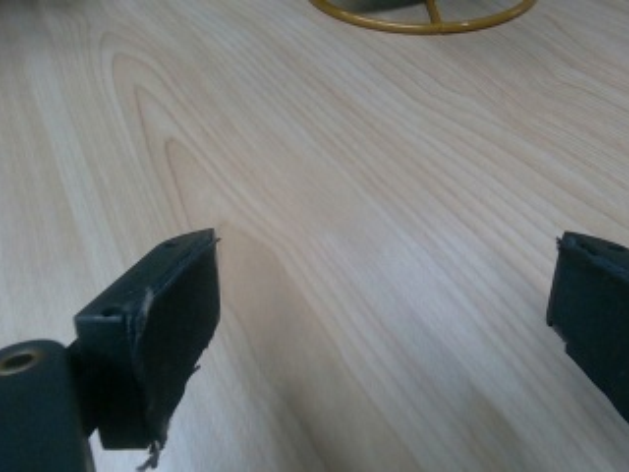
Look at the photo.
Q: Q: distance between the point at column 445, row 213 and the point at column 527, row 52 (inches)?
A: 5.1
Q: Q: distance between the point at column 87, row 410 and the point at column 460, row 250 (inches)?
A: 4.7
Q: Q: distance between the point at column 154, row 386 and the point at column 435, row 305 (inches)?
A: 3.6
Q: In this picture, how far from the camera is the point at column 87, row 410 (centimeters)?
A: 6.7
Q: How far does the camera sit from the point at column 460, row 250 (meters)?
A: 0.147
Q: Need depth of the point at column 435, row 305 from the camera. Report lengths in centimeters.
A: 13.5
